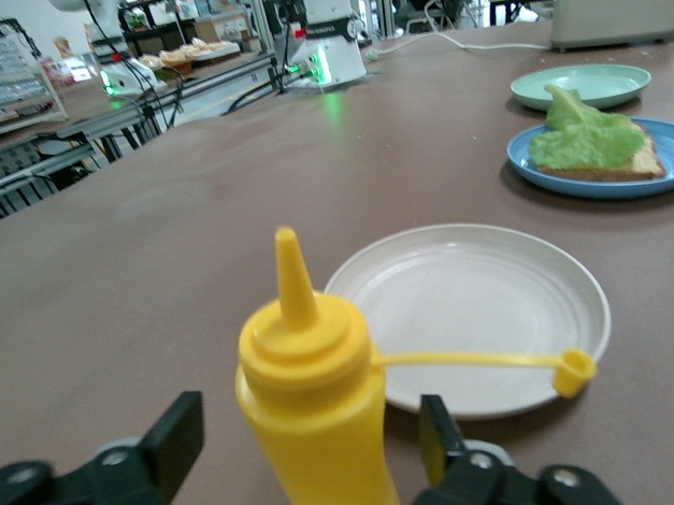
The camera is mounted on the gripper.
> Range to the point at 259,315?
Options: 8.8 inches | 4.9 inches
4.9 inches
> How far back from the lens is the point at 86,421?
Options: 6.1 inches | 11.8 inches
11.8 inches
> Please give distance of the point at 399,416 from the point at 614,46.
Options: 25.1 inches | 66.7 inches | 40.9 inches
40.9 inches
